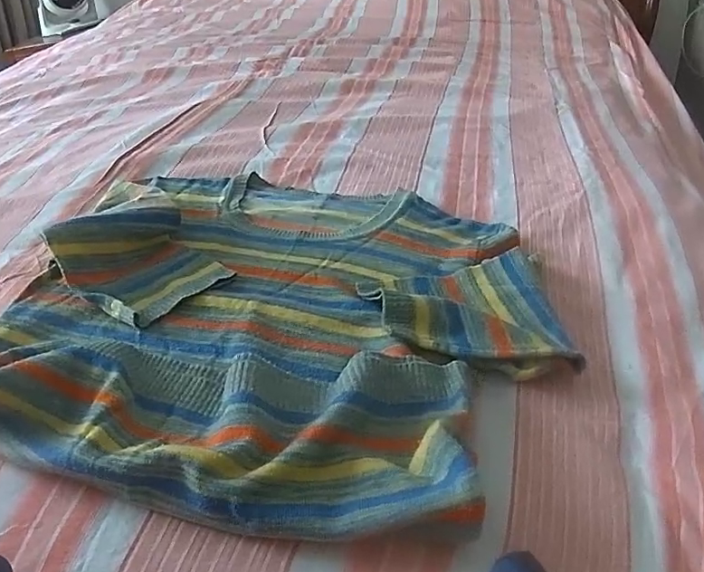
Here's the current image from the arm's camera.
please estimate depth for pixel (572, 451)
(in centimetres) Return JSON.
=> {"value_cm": 33.4}
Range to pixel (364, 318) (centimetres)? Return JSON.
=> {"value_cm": 41.1}
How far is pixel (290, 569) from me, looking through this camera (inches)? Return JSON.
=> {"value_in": 10.0}
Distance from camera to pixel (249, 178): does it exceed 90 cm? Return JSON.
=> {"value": false}
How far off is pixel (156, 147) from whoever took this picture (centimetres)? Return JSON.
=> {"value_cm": 65.8}
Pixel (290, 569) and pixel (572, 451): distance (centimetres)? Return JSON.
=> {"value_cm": 19.8}
